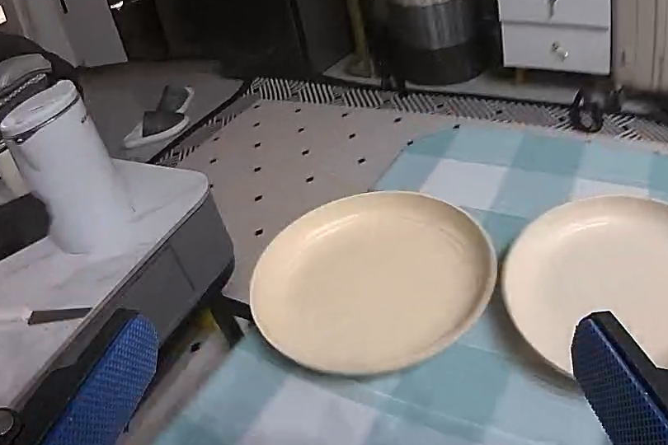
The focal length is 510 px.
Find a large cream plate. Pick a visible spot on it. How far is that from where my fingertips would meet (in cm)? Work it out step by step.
Where the fingertips would meet: pixel (368, 315), depth ~ 12.9 cm
Large cream plate: pixel (370, 283), depth ~ 42.2 cm
Forward = object depth - fingertip depth = 42.2 - 12.9 = 29.3 cm
Right of the fingertips ~ 0.4 cm
Down from the fingertips ~ 5.5 cm
Straight-line distance = sqrt(forward**2 + right**2 + down**2) = sqrt(29.3**2 + 0.4**2 + 5.5**2) = 29.8 cm
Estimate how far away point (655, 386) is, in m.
0.075
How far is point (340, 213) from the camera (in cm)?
47.6
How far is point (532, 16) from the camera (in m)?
1.412
